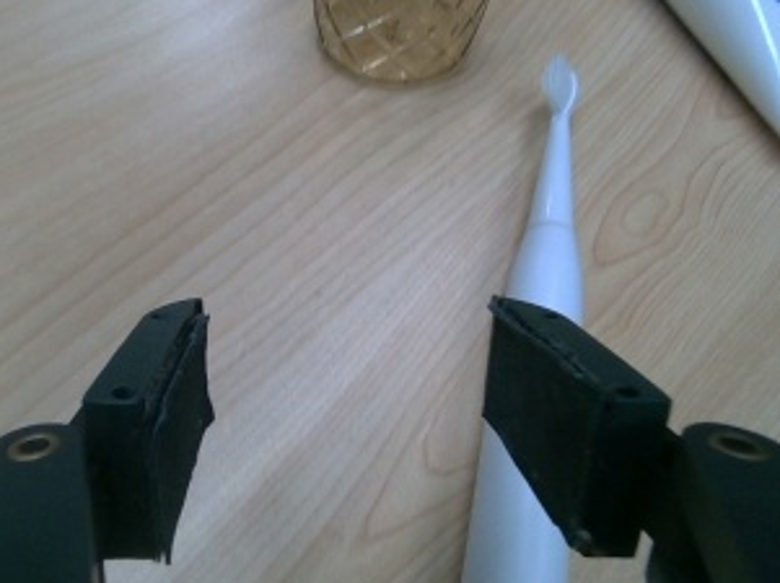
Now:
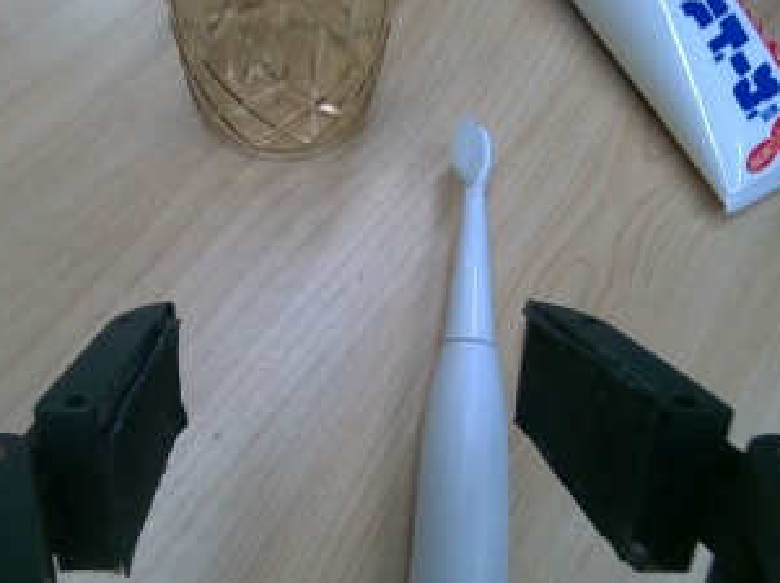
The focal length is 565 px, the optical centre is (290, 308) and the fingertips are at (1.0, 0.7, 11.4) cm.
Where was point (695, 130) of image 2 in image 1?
[770, 87]
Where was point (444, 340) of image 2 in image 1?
[529, 227]
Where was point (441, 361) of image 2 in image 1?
[525, 244]
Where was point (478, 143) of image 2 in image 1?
[566, 78]
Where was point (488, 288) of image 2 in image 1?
[570, 191]
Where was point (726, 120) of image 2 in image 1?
out of view
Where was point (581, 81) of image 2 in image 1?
[662, 50]
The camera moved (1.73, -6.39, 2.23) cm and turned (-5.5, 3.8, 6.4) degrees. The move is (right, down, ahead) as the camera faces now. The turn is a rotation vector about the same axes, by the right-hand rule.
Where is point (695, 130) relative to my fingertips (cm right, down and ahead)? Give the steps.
Same point in image 1: (770, 87)
Lens distortion: small
Without the rotation = (770, 87) rotated by (5.5, -3.8, -6.4) degrees = (699, -16)
Parallax in y = -16 - 130 = -146 px
Pixels from centre = -16 - 308 = -324 px
Depth = (focal length * move down - pixels from centre * move ahead) / parallax = (565 * (-6.39) - (-324) * 2.23) / (-146) = (-3610.35 - (-722.52)) / (-146) = -2887.83 / (-146) = 19.8 cm
Right of the camera ≈ 14.4 cm
Down from the camera ≈ -6.3 cm
From the fingertips = (right, down, depth) - fingertips = (14.4, -6.3, 19.8) - (1.0, 0.7, 11.4) = (13.4, -7.0, 8.4) cm
Between the fingers? no
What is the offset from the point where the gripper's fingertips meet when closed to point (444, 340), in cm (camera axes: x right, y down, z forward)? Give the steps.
Same point in image 1: (529, 227)
Lens distortion: small
Without the rotation = (529, 227) rotated by (5.5, -3.8, -6.4) degrees = (477, 149)
Parallax in y = 149 - 340 = -191 px
Pixels from centre = 149 - 308 = -159 px
Depth = (focal length * move down - pixels from centre * move ahead) / parallax = (565 * (-6.39) - (-159) * 2.23) / (-191) = (-3610.35 - (-354.57)) / (-191) = -3255.78 / (-191) = 17.0 cm
Right of the camera = (x - centre x) * depth / focal length = (444 - 290) * 17.0 / 565 = 4.6 cm
Down from the camera = (y - centre y) * depth / focal length = (340 - 308) * 17.0 / 565 = 1.0 cm
From the fingertips = (right, down, depth) - fingertips = (4.6, 1.0, 17.0) - (1.0, 0.7, 11.4) = (3.6, 0.3, 5.6) cm
Between the fingers? no
